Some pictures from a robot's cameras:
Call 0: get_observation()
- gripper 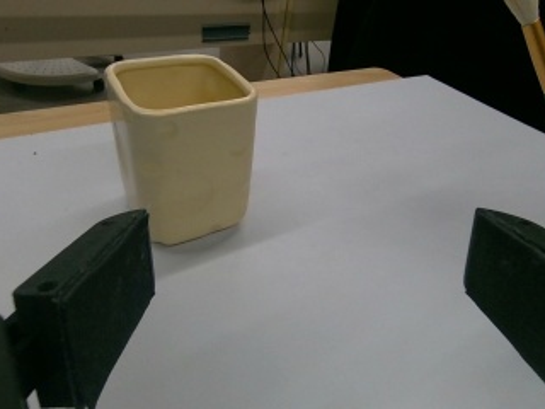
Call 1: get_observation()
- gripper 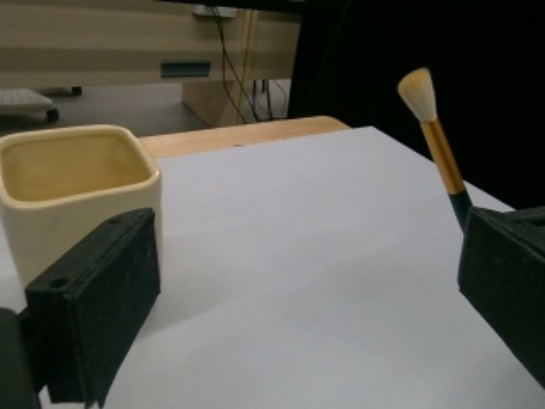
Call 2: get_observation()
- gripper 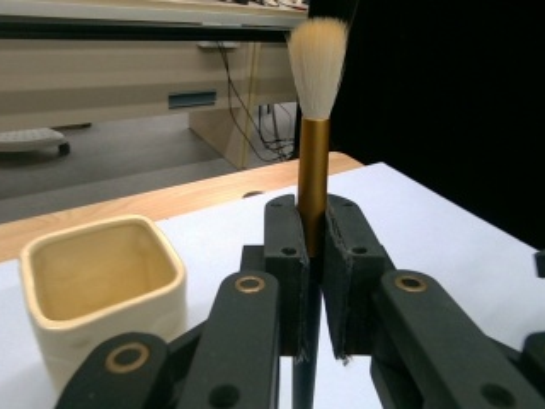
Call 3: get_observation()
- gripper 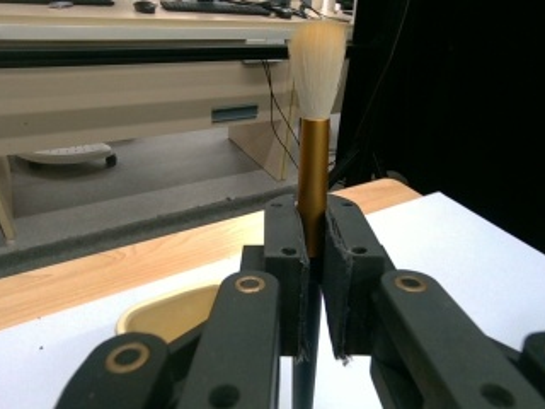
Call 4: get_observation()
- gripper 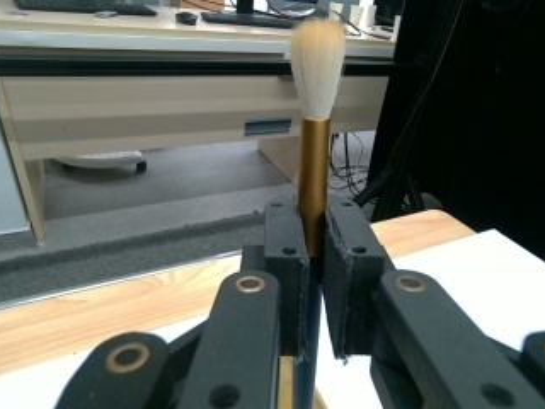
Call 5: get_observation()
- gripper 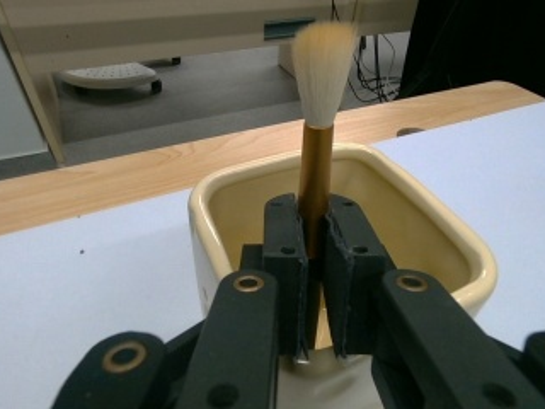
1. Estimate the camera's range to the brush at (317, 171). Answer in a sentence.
The z-distance from the camera to the brush at (317, 171) is 3.7 in.
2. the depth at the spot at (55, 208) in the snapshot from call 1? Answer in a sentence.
The camera sees the spot at (55, 208) in the snapshot from call 1 at a depth of 7.1 in.
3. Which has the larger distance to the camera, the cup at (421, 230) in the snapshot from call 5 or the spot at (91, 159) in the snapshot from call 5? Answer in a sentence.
Depth comparison of the cup at (421, 230) in the snapshot from call 5 and the spot at (91, 159) in the snapshot from call 5: the farther is the spot at (91, 159) in the snapshot from call 5.
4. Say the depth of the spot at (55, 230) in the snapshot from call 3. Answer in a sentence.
The camera is separated from the spot at (55, 230) in the snapshot from call 3 by 53.7 in.
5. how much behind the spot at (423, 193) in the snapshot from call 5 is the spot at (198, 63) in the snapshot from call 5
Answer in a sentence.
The camera's distance to the spot at (198, 63) in the snapshot from call 5 is greater than its distance to the spot at (423, 193) in the snapshot from call 5 by 72.9 in.
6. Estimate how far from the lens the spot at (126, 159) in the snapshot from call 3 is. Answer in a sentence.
The camera sees the spot at (126, 159) in the snapshot from call 3 at a depth of 74.4 in.
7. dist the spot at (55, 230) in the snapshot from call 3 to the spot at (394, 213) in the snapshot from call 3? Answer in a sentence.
Measured point to point, the spot at (55, 230) in the snapshot from call 3 and the spot at (394, 213) in the snapshot from call 3 are 50.3 in apart.
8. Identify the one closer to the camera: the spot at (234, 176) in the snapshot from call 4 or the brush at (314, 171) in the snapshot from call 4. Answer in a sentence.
Checking the spot at (234, 176) in the snapshot from call 4 against the brush at (314, 171) in the snapshot from call 4, the one with less depth is the brush at (314, 171) in the snapshot from call 4.
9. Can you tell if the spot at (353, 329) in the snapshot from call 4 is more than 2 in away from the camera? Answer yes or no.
Yes.
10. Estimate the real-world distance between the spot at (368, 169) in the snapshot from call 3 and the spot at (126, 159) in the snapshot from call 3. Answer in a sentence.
As the crow flies, the spot at (368, 169) in the snapshot from call 3 to the spot at (126, 159) in the snapshot from call 3 is 47.3 in.
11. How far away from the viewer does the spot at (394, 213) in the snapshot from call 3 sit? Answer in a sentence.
The camera is separated from the spot at (394, 213) in the snapshot from call 3 by 22.2 in.
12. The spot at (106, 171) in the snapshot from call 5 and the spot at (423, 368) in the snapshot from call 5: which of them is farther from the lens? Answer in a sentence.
Of the spot at (106, 171) in the snapshot from call 5 and the spot at (423, 368) in the snapshot from call 5, the one with the larger depth is the spot at (106, 171) in the snapshot from call 5.
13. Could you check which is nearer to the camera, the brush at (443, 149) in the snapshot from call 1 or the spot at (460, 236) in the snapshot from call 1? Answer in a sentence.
Between the spot at (460, 236) in the snapshot from call 1 and the brush at (443, 149) in the snapshot from call 1, the nearer to the camera turns out to be the brush at (443, 149) in the snapshot from call 1.
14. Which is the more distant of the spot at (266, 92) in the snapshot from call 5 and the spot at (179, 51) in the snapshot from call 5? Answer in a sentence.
Given the spot at (266, 92) in the snapshot from call 5 and the spot at (179, 51) in the snapshot from call 5, the farther one from the lens is the spot at (266, 92) in the snapshot from call 5.
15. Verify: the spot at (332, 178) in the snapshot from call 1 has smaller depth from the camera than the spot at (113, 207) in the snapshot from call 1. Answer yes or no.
No.
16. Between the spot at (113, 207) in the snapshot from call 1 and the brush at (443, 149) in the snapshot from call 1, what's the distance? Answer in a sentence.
The estimated distance from the brush at (443, 149) in the snapshot from call 1 to the spot at (113, 207) in the snapshot from call 1 is 6.4 in.
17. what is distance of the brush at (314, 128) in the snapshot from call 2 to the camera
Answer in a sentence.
The distance between the lens and the brush at (314, 128) in the snapshot from call 2 is 3.6 in.
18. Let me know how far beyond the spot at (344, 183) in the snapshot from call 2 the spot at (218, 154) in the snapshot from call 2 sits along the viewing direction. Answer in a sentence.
The depth offset of the spot at (218, 154) in the snapshot from call 2 relative to the spot at (344, 183) in the snapshot from call 2 is 53.8 in.
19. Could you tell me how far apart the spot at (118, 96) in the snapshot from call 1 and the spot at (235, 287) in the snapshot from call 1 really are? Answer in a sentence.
From the spot at (118, 96) in the snapshot from call 1 to the spot at (235, 287) in the snapshot from call 1 it is 80.6 in.
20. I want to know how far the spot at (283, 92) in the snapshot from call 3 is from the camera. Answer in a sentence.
The distance from the camera to the spot at (283, 92) in the snapshot from call 3 comes out to 63.5 in.
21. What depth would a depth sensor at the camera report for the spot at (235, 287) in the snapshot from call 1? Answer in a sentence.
The distance between the lens and the spot at (235, 287) in the snapshot from call 1 is 11.8 in.
